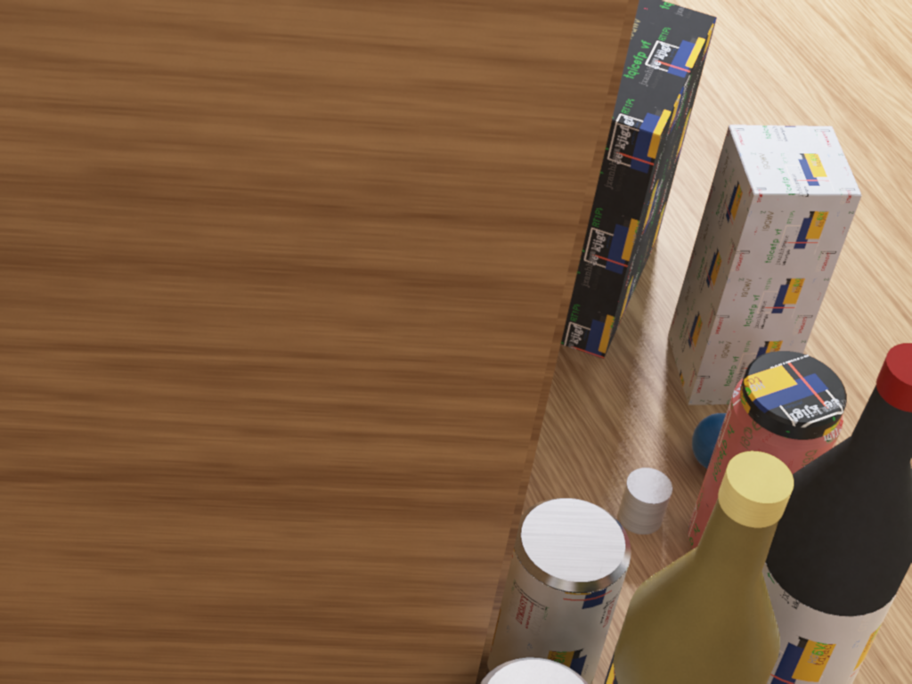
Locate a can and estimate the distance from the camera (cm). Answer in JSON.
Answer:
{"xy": [561, 586], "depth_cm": 94.7}

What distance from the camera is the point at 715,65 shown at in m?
1.511

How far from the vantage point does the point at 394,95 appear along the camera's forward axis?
0.649 m

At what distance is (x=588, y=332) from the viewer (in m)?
1.231

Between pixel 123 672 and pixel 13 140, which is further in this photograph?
pixel 123 672

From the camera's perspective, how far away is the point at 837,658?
3.101ft

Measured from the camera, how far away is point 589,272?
1.194 m

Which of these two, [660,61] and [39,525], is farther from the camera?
[660,61]

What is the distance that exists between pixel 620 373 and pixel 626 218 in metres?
0.133

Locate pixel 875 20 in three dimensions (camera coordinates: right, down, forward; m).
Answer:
(0.381, -0.291, 1.590)

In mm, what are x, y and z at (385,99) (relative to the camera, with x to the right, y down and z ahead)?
(-26, -90, 650)

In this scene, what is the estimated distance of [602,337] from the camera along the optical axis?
1.229 m

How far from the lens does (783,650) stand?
0.948 m

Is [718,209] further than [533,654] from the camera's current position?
Yes

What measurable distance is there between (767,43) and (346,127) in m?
0.958

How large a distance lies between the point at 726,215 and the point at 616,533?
0.862ft

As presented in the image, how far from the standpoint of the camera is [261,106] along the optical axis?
0.650 meters

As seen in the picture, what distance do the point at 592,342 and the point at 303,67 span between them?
2.049 ft
